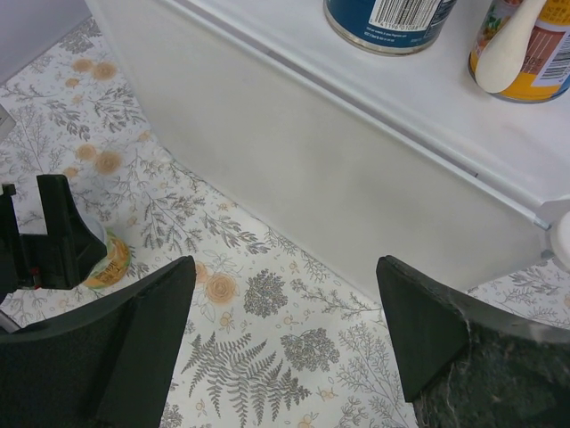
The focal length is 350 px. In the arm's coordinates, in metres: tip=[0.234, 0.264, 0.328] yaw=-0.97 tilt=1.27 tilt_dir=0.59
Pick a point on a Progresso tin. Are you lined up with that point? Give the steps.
Progresso tin: pixel (388, 27)
Where the gripper would land if lowered straight down: (282, 330)
Offset right in the image ~ 0.062 m
Offset up in the image ~ 0.148 m
Image right, in the arm's axes = (cos(yaw), sin(yaw)) = (cos(-0.97), sin(-0.97)) = (0.565, -0.825)
Image up, in the arm's axes = (-sin(yaw), cos(yaw)) = (0.825, 0.565)
Move = offset right * image right + offset up * image up = 0.062 * (0.565, -0.825) + 0.148 * (0.825, 0.565) = (0.157, 0.032) m
Target = tip + move = (0.234, 0.264) + (0.157, 0.032) = (0.391, 0.296) m
Distance to move = sqrt(0.157**2 + 0.032**2) = 0.160 m
Lined up (within 0.02 m)? 0.160 >= 0.02, so no
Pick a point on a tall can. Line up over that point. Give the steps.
Tall can: pixel (543, 79)
Where the gripper would land if lowered straight down: (282, 330)
Offset right in the image ~ 0.148 m
Offset up in the image ~ 0.110 m
Image right, in the arm's axes = (cos(yaw), sin(yaw)) = (cos(-0.97), sin(-0.97)) = (0.565, -0.825)
Image up, in the arm's axes = (-sin(yaw), cos(yaw)) = (0.825, 0.565)
Move = offset right * image right + offset up * image up = 0.148 * (0.565, -0.825) + 0.110 * (0.825, 0.565) = (0.174, -0.060) m
Target = tip + move = (0.234, 0.264) + (0.174, -0.060) = (0.408, 0.204) m
Distance to move = sqrt(0.174**2 + (-0.060)**2) = 0.184 m
Lined up before the move (within 0.02 m)? 0.184 >= 0.02, so no
